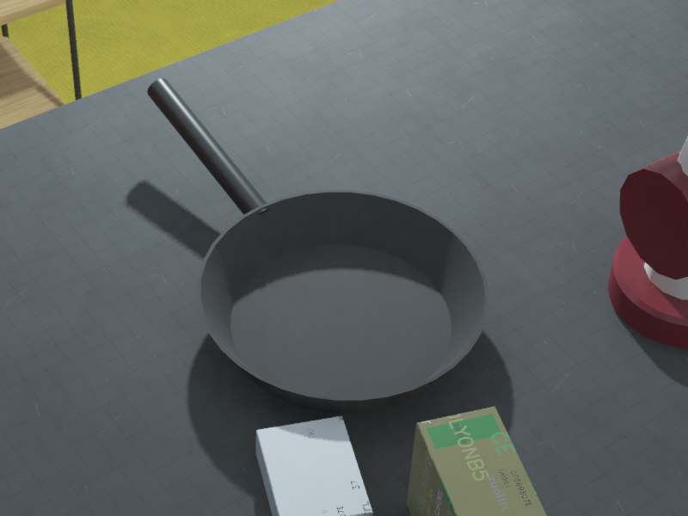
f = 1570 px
What's the distance to the point at (414, 310) from the camera position? No need to be exact. Tell me briefly. The depth is 1.3m.
What's the distance to the point at (523, 458) from the camera position? No need to be exact. Tell me briefly. The depth is 1.2m.
What's the distance to the pan at (332, 287) from the camera position? No need to be exact. Tell me briefly. The depth is 1.3m.
What's the distance to the point at (409, 302) from the camera position? No need to be exact. Tell me briefly. The depth is 1.3m.
What's the distance to the point at (0, 215) from the camera position? No need to be exact. Tell me briefly. The depth is 1.4m.
What's the distance to the point at (283, 384) from the camera position? No need to be exact. Tell me briefly. The depth is 1.3m.
